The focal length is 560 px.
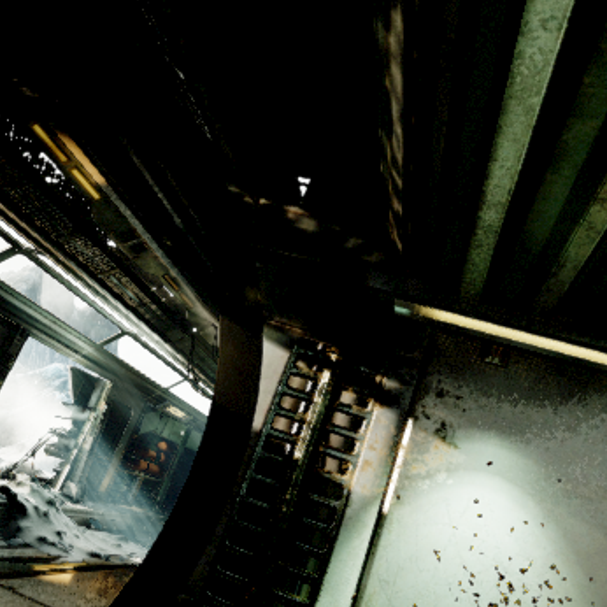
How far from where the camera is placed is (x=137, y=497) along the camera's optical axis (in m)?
16.2

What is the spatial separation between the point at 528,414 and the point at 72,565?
26.8ft

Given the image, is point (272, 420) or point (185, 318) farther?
point (185, 318)

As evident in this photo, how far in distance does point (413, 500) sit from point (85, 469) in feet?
39.2

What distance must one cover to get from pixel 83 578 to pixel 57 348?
180 inches

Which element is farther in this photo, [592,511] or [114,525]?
[114,525]

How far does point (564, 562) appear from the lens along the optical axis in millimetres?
2643

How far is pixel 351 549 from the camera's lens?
2.80 metres

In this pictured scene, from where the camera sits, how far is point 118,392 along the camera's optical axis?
45.4 ft

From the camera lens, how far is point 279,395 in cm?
321

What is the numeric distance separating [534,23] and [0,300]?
979cm

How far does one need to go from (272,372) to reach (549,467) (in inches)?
61.9

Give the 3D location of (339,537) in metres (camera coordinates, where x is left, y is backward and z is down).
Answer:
(-0.19, -2.83, 1.20)

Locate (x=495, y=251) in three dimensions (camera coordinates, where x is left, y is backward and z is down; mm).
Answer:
(-814, -2332, -214)

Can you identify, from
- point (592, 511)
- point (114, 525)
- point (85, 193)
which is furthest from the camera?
point (114, 525)

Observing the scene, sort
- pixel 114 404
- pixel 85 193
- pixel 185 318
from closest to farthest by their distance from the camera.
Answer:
pixel 85 193 → pixel 185 318 → pixel 114 404

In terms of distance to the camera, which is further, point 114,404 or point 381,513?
point 114,404

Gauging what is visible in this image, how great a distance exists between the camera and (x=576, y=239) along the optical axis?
2.05 metres

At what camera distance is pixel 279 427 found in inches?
124

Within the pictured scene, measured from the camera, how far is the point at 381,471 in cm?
292

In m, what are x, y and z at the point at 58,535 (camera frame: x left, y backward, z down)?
(4.14, -9.71, 3.97)

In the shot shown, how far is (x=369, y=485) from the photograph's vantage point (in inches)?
114

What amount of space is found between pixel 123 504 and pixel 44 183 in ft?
36.7
